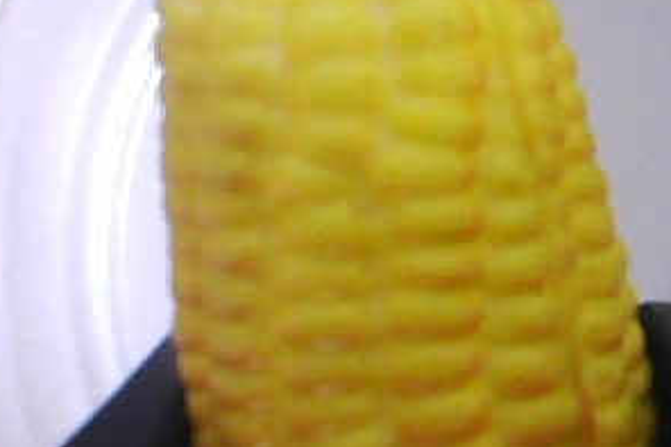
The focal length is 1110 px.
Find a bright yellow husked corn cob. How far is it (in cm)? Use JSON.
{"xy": [413, 357], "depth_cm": 8.7}
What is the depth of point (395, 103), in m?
0.090
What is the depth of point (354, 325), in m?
0.088
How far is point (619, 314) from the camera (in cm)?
10.0
